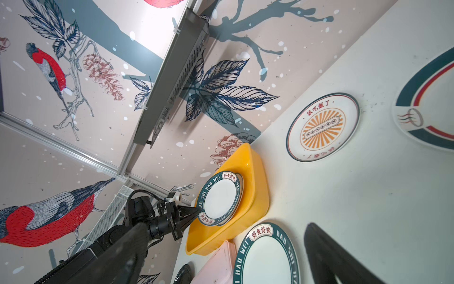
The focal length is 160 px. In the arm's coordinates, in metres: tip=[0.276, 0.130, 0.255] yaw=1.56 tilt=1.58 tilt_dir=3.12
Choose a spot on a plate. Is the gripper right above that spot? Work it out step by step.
Plate: at (265, 262)
Going straight down, the gripper lands: below the picture
Error right in the picture: about -0.173 m
Error up in the picture: about 0.131 m
Picture right, in the arm's axes = (cos(yaw), sin(yaw)) = (cos(1.56), sin(1.56)) = (0.011, 1.000)
Picture up, in the arm's axes = (-sin(yaw), cos(yaw)) = (-1.000, 0.011)
Move = error right * picture right + error up * picture up = -0.173 * (0.011, 1.000) + 0.131 * (-1.000, 0.011) = (-0.133, -0.172) m
Goal = tip + move = (0.276, 0.130) + (-0.133, -0.172) = (0.143, -0.042) m
Length of the move = sqrt((-0.133)^2 + (-0.172)^2) = 0.217 m
Lined up (within 0.02 m)? 0.217 >= 0.02, so no
